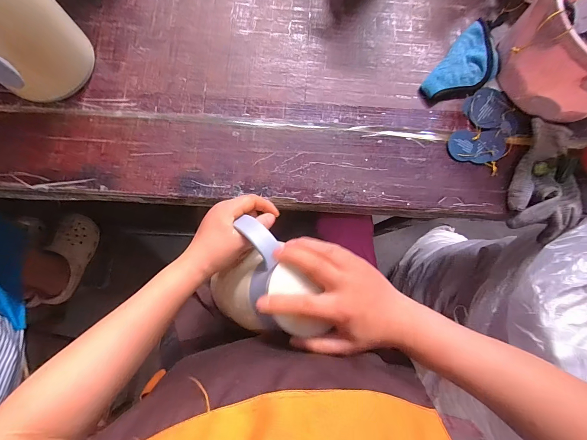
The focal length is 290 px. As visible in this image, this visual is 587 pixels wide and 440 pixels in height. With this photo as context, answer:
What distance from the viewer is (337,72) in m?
0.490

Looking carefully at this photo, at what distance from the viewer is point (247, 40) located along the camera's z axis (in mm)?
483

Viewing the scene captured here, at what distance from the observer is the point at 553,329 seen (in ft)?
1.200

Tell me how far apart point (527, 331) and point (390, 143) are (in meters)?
0.320

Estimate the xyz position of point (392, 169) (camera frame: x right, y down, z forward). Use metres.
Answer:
(0.159, -0.081, 0.466)

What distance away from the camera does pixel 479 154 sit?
0.474 metres

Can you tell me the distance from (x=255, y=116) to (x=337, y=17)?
0.763 feet

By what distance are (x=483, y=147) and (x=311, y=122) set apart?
285mm

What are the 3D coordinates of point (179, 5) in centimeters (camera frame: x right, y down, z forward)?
(-19.2, -36.1, 49.0)

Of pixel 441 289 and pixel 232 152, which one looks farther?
pixel 441 289

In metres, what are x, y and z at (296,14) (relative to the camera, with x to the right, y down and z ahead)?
(0.006, -0.352, 0.499)

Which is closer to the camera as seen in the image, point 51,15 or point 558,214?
point 51,15

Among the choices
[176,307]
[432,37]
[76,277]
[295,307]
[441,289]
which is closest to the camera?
[295,307]

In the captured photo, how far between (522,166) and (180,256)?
52.8cm

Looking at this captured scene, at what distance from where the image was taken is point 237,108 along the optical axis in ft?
1.534

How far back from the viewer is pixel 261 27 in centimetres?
48.8

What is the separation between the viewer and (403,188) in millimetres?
461

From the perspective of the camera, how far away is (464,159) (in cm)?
47.3

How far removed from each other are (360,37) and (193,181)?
0.375 m

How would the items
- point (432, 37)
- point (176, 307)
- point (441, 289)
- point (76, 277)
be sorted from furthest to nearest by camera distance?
point (76, 277) → point (441, 289) → point (432, 37) → point (176, 307)

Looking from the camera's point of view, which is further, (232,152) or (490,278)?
(490,278)

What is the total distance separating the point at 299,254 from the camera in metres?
0.287

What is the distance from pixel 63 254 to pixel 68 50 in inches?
24.38
